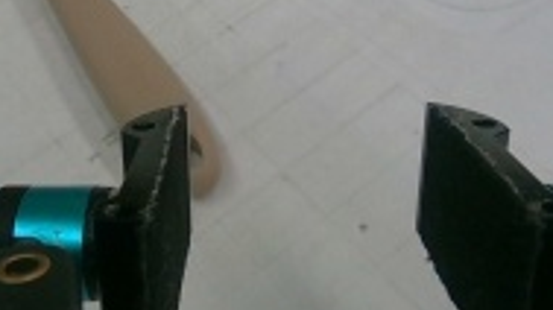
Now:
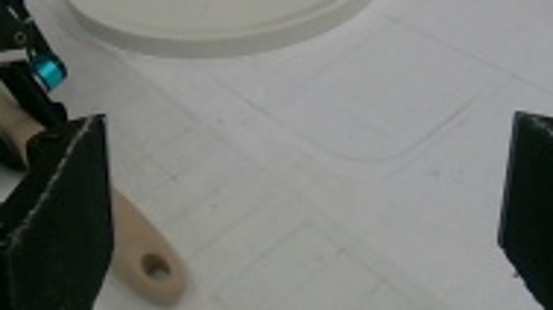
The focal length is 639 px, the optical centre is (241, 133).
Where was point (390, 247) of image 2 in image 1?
[508, 118]
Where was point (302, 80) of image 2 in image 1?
out of view
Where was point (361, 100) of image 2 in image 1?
out of view
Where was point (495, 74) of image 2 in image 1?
out of view
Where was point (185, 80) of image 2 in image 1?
out of view
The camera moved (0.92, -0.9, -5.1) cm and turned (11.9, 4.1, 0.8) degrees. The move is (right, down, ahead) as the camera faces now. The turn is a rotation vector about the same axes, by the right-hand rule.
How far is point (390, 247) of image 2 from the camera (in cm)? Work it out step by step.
Same point in image 1: (508, 118)
Lens distortion: small
With the camera's turn undone = (508, 118) rotated by (-11.9, -4.1, -0.8) degrees = (460, 247)
Disparity in x = 460 - 390 = 70 px
Pixels from centre = 460 - 241 = 219 px
Depth = (focal length * move right - pixels from centre * move ahead) / disparity = (639 * 0.92 - 219 * (-5.1)) / 70 = (587.88 - (-1116.9)) / 70 = 1704.78 / 70 = 24.4 cm
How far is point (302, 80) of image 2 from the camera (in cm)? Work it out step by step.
Same point in image 1: out of view, so can't triangulate
Depth: about 31.6 cm
